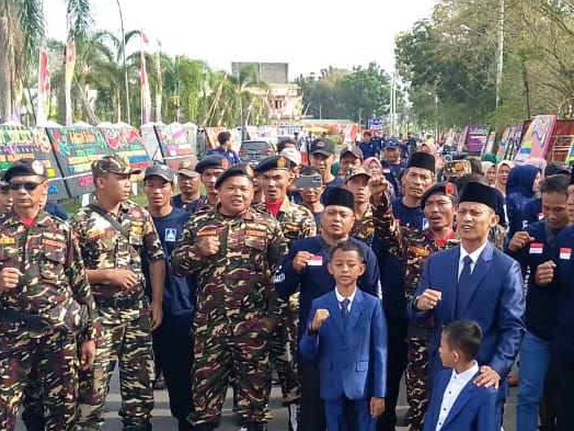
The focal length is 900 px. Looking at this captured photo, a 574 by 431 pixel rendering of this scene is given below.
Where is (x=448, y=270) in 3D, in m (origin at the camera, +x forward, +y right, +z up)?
(4.66, 0.85, -0.29)

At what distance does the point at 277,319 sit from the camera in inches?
236

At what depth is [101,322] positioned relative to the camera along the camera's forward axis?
18.5 feet

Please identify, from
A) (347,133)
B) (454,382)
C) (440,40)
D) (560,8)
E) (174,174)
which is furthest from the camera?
(347,133)

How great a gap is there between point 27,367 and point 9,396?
0.19 metres

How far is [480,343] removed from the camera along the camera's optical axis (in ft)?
13.9

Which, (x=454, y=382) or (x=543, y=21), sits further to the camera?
(x=543, y=21)

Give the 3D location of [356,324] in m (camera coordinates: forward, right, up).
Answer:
(5.03, 0.39, -0.61)

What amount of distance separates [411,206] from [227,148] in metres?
9.42

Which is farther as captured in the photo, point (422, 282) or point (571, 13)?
point (571, 13)

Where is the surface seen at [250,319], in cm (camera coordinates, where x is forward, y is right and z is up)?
(585, -23, -67)

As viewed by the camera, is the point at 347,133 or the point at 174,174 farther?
the point at 347,133

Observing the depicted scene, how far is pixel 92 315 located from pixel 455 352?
238cm

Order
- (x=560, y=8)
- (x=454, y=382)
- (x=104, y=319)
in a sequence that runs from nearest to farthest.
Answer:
(x=454, y=382) < (x=104, y=319) < (x=560, y=8)

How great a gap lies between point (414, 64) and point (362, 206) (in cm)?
4302

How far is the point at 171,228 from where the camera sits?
21.1ft

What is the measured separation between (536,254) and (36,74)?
23751 mm

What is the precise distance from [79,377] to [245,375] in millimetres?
1044

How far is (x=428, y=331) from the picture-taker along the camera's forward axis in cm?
542

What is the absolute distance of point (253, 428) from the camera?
5916 millimetres

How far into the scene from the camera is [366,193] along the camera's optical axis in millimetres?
6190

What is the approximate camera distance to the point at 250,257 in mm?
5852

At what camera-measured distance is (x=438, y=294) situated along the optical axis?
4558 millimetres
